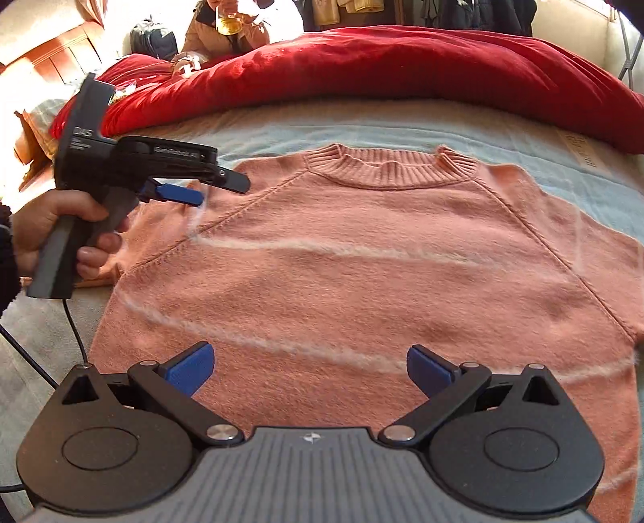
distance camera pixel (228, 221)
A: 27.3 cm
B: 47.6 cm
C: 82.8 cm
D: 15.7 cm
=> A
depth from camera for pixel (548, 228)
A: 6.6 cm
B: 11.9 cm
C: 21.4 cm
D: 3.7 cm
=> C
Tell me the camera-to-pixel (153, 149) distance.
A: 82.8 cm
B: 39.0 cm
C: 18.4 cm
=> C
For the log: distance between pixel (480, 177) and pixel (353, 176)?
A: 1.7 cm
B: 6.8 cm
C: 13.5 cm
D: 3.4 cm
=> C
